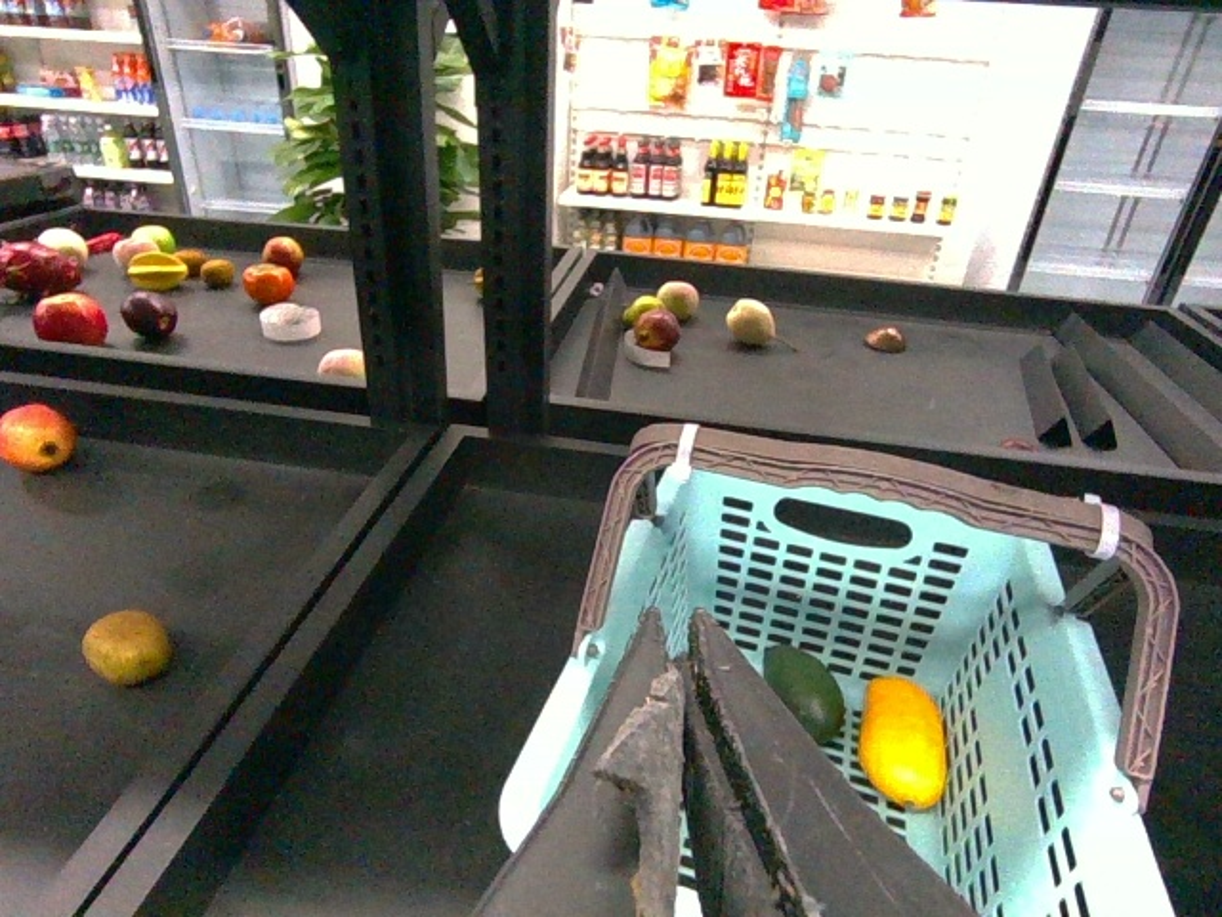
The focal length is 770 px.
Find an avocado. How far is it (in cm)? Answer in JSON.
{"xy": [808, 688], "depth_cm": 59.0}
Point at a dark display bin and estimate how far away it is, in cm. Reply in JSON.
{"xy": [205, 514], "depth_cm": 86.7}
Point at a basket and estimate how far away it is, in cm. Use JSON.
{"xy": [888, 564], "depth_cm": 61.0}
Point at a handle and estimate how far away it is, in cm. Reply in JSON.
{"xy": [986, 505], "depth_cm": 38.7}
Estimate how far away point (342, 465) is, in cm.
94.6
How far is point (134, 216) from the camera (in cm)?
175.3
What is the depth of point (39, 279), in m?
1.429
